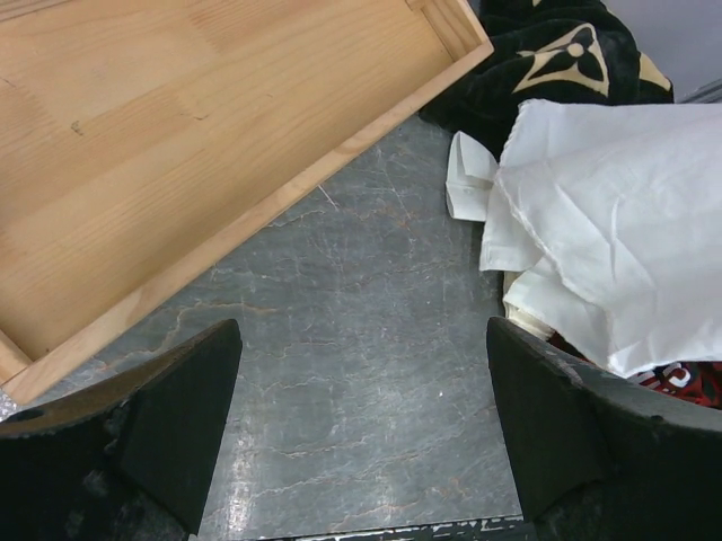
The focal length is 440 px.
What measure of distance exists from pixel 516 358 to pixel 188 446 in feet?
0.283

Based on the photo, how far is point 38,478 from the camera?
0.058 m

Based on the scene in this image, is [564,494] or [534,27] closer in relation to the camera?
[564,494]

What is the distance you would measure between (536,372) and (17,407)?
32.1 cm

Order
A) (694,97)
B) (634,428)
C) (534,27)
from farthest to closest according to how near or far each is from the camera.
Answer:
(694,97) → (534,27) → (634,428)

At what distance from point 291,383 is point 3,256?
0.733 feet

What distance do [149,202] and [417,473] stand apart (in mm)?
345

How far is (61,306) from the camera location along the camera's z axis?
0.973 feet

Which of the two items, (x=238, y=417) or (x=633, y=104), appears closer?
(x=238, y=417)

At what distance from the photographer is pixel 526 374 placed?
11.0 centimetres

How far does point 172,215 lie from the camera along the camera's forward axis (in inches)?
13.55

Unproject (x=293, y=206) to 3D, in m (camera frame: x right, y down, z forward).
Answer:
(-0.069, -0.058, 0.409)

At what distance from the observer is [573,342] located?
0.462 metres

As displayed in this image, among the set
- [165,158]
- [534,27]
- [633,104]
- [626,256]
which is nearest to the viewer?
[165,158]

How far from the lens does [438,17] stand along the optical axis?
53.3 cm

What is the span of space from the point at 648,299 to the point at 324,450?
13.41 inches

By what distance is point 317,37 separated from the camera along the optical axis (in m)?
0.450

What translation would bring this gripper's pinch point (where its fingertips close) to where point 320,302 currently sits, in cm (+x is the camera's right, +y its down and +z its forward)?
(-4.1, 1.1, 25.7)

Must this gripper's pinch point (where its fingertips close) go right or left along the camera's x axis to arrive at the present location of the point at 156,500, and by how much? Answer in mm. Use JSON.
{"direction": "left", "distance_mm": 41}

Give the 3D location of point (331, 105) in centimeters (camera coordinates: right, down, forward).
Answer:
(-3.7, -16.6, 44.4)

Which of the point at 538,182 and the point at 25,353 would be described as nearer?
the point at 25,353

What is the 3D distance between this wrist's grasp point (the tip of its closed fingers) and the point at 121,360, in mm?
245

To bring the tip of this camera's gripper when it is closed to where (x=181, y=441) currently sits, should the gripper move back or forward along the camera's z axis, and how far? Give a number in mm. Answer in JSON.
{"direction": "back", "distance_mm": 48}

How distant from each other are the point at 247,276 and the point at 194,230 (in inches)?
2.24

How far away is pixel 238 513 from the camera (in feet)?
1.107

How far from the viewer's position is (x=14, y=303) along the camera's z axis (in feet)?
0.931

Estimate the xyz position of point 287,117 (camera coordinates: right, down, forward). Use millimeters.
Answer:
(-76, -144, 415)
